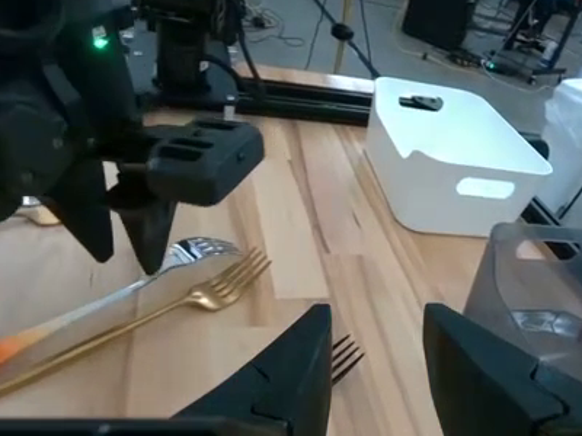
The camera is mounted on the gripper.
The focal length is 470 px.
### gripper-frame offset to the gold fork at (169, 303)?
left 0.125 metres, down 0.095 metres, forward 0.185 metres

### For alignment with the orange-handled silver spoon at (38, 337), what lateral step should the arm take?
left 0.185 metres

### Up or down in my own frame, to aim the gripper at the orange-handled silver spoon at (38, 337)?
down

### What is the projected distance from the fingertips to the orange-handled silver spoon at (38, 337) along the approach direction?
approx. 0.137 metres

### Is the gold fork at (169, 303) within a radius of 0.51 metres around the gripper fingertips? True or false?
true

